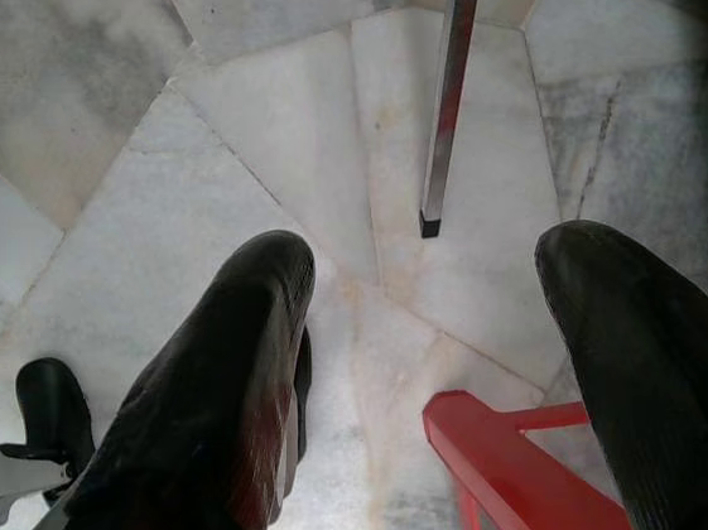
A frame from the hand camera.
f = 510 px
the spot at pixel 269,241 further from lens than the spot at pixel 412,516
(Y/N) N
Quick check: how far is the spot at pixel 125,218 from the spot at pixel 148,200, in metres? 0.037 m
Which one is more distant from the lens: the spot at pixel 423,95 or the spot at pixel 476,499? The spot at pixel 423,95
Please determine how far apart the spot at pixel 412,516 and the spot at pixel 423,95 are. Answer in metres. 0.545 m
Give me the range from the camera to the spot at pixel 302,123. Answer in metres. 0.650 m
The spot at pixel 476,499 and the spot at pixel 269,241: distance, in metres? 0.475 m
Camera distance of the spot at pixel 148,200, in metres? 0.640 m
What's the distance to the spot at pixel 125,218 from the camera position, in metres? 0.639 m
